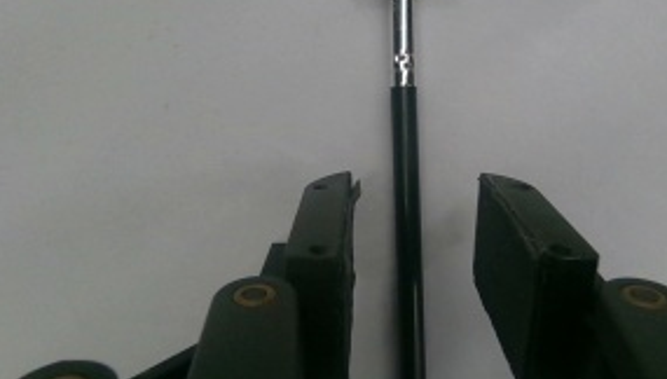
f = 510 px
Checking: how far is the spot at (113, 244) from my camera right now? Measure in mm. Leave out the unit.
120
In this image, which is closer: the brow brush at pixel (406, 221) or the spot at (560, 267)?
spot at (560, 267)
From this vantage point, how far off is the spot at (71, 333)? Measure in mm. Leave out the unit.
119
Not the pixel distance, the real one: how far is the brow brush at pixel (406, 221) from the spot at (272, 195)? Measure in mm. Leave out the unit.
32
